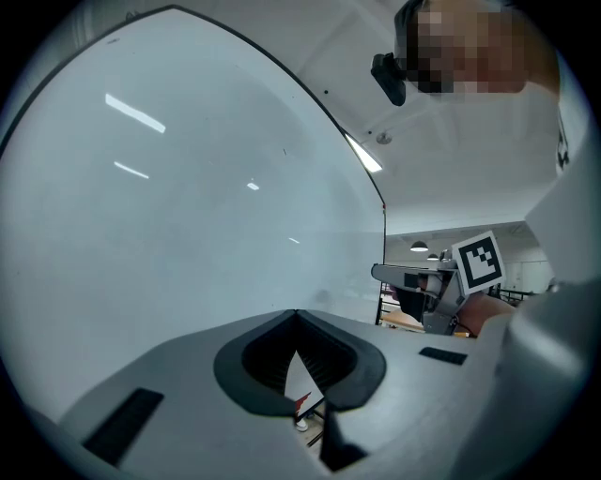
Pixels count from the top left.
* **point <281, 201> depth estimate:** 21.0 cm
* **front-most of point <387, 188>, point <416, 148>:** Point <416, 148>
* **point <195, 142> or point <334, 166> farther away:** Point <334, 166>
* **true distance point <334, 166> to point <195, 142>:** 31.0 cm
